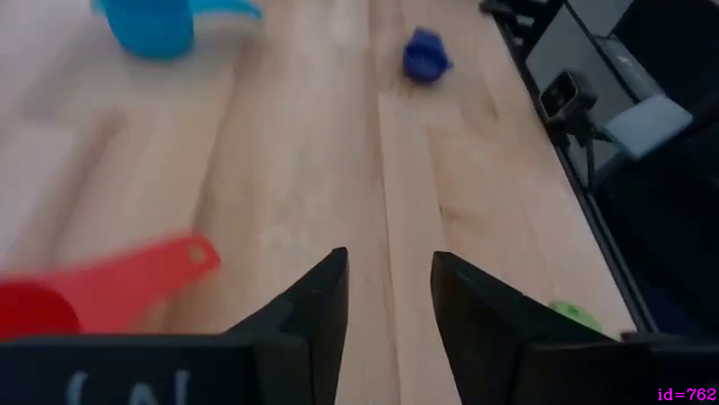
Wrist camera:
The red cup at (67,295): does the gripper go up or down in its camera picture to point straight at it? down
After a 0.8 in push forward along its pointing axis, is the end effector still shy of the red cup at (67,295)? yes
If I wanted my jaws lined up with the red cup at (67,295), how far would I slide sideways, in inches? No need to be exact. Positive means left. 6
